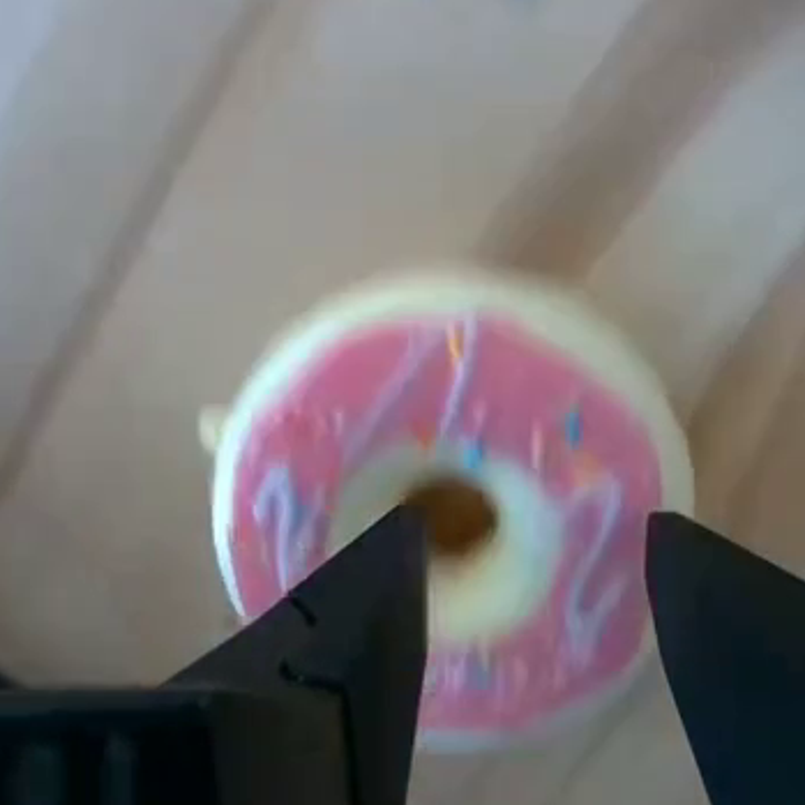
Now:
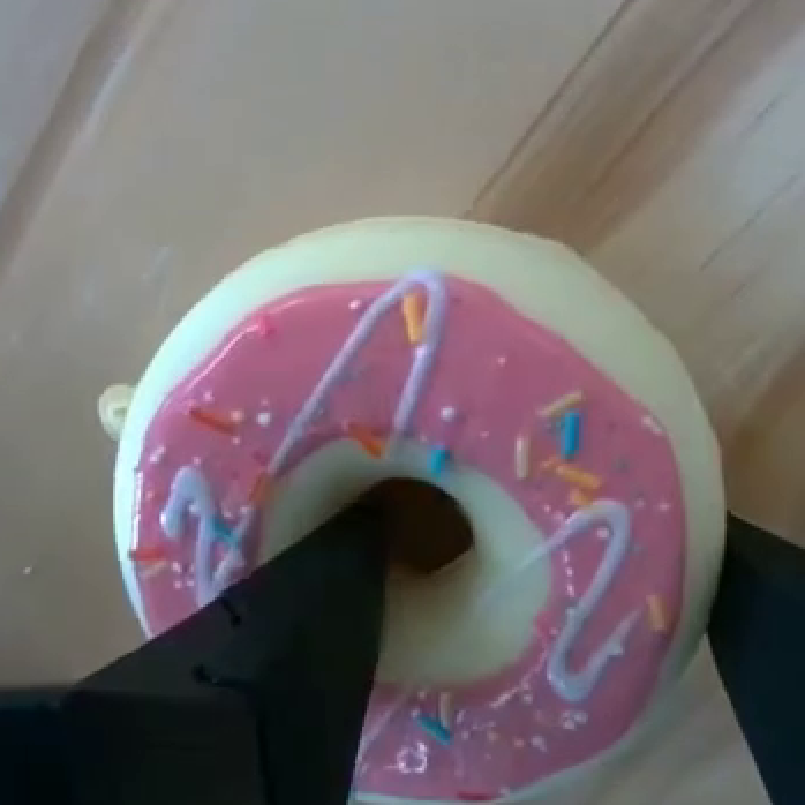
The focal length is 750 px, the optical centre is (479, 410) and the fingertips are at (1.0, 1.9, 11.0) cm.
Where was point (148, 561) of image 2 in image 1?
[241, 545]
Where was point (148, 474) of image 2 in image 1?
[243, 475]
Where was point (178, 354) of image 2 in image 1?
[268, 380]
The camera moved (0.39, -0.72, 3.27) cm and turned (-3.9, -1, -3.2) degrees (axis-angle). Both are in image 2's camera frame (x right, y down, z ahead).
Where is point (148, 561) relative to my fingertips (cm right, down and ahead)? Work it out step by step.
Match in image 1: (241, 545)
Lens distortion: small
With the camera's turn undone = (241, 545) rotated by (3.9, 1, 3.2) degrees = (252, 479)
Parallax in x = 252 - 148 = 104 px
Pixels from centre = 252 - 479 = -227 px
Depth = (focal length × move right - pixels from centre × move ahead) / parallax = (750 × 0.39 - (-227) × 3.27) / 104 = (292.5 - (-742.29)) / 104 = 1034.79 / 104 = 9.9 cm
Right of the camera = (x - centre x) × depth / focal length = (148 - 479) × 9.9 / 750 = -4.4 cm
Down from the camera = (y - centre y) × depth / focal length = (561 - 410) × 9.9 / 750 = 2.0 cm
From the fingertips = (right, down, depth) - fingertips = (-4.4, 2.0, 9.9) - (1.0, 1.9, 11.0) = (-5.4, 0.1, -1.1) cm
If I closed now, would that point be between the fingertips? no
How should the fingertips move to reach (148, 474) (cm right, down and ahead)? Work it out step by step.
Match in image 1: (243, 475)
Lens distortion: small
With the camera's turn undone = (243, 475) rotated by (3.9, 1, 3.2) degrees = (256, 411)
Parallax in x = 256 - 148 = 108 px
Pixels from centre = 256 - 479 = -223 px
Depth = (focal length × move right - pixels from centre × move ahead) / parallax = (750 × 0.39 - (-223) × 3.27) / 108 = (292.5 - (-729.21)) / 108 = 1021.71 / 108 = 9.5 cm
Right of the camera = (x - centre x) × depth / focal length = (148 - 479) × 9.5 / 750 = -4.2 cm
Down from the camera = (y - centre y) × depth / focal length = (474 - 410) × 9.5 / 750 = 0.8 cm
From the fingertips = (right, down, depth) - fingertips = (-4.2, 0.8, 9.5) - (1.0, 1.9, 11.0) = (-5.2, -1.1, -1.5) cm
If I closed now, would that point be between the fingertips? no
